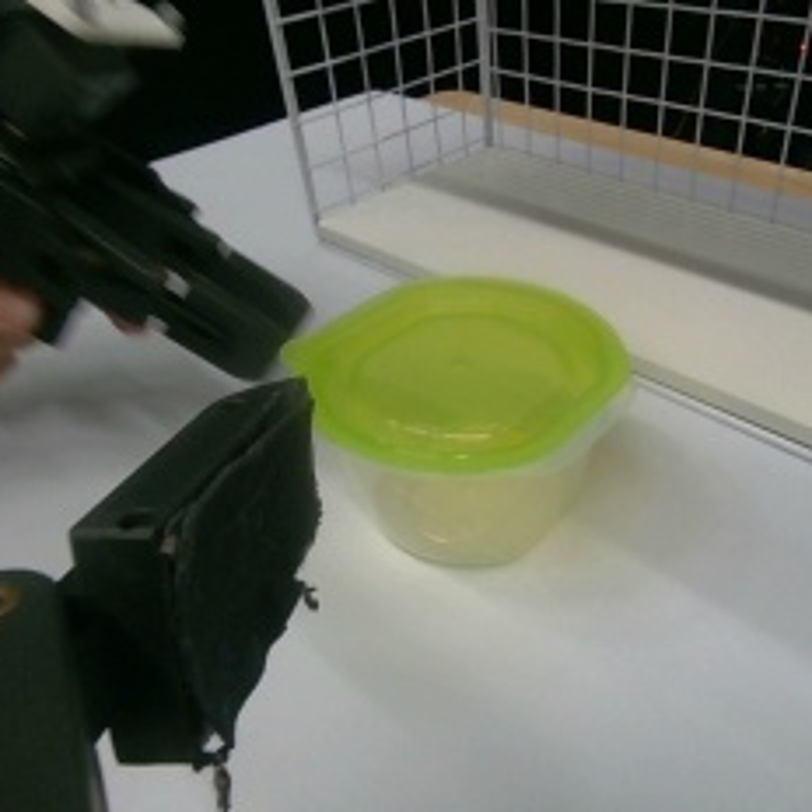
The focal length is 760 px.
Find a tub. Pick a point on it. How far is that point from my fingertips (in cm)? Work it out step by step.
Where the fingertips would meet: pixel (579, 449), depth ≈ 11.2 cm
Tub: pixel (463, 407), depth ≈ 23.7 cm
Ahead = object depth − fingertip depth = 23.7 − 11.2 = 12.5 cm
Right of the fingertips ≈ -2.6 cm
Down from the fingertips ≈ -0.4 cm
Distance = √(ahead² + right² + down²) = √(12.5² + (-2.6)² + (-0.4)²) = 12.8 cm
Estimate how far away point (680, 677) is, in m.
0.22
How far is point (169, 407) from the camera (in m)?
0.33
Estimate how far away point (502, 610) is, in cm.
24.3
